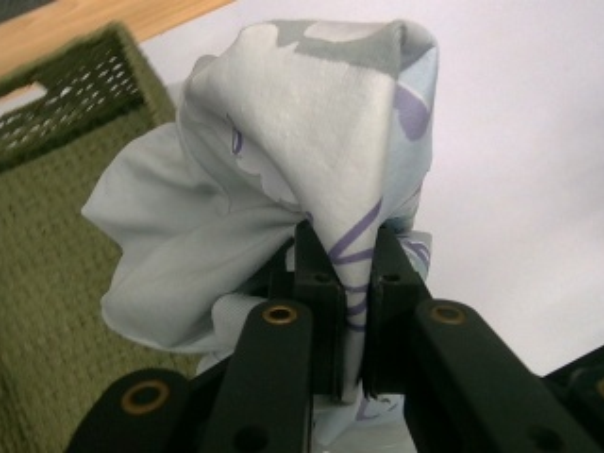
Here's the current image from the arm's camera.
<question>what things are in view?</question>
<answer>patterned cloth, green woven basket, black gripper, white surface, bit of wood</answer>
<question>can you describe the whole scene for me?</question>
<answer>a black gripper is pinching a crumpled pale cloth with grey and purple markings. to the left is a green woven basket, and the surface on the right is plain white. a bit of light wood shows in the top left corner.</answer>
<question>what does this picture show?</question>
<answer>a black gripper holding a bunched-up, light patterned cloth next to a green woven basket.</answer>
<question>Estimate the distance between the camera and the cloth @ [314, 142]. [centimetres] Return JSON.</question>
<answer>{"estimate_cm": 8.9}</answer>
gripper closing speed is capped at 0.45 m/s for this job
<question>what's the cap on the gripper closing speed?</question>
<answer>it's capped at 0.45 m/s.</answer>
